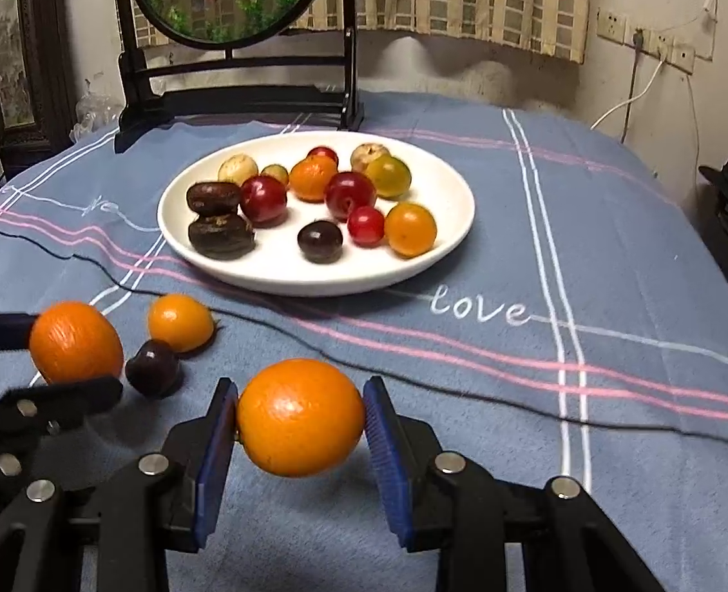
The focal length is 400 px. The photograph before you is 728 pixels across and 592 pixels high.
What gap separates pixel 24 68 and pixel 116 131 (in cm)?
118.0

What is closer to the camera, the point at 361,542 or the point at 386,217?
the point at 361,542

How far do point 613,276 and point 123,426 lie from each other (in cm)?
35.1

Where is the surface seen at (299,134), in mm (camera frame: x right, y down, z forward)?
(-65, -173, 395)

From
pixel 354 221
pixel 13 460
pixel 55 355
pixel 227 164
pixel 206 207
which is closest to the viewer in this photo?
pixel 13 460

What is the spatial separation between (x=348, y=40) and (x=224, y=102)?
20.3cm

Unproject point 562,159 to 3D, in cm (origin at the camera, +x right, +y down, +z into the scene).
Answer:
(24.9, -16.1, 42.2)

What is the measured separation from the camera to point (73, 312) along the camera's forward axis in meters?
0.13

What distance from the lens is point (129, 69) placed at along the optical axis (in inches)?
17.69

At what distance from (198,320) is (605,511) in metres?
0.24

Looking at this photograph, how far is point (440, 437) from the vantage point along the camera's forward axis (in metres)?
0.18

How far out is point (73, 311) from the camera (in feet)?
0.43

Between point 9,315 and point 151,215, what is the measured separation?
230mm

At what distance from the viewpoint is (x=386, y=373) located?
8.31 inches

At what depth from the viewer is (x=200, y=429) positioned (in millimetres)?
90

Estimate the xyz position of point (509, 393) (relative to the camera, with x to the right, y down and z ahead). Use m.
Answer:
(0.080, 0.052, 0.199)

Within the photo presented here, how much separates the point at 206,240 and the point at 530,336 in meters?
0.22

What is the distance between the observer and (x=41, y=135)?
1.10 meters

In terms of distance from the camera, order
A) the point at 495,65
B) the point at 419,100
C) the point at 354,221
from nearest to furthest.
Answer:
the point at 354,221 → the point at 419,100 → the point at 495,65

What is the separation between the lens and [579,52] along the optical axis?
0.71m

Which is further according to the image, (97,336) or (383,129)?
(383,129)

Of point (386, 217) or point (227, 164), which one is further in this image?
point (227, 164)

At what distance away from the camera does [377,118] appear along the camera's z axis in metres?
0.51
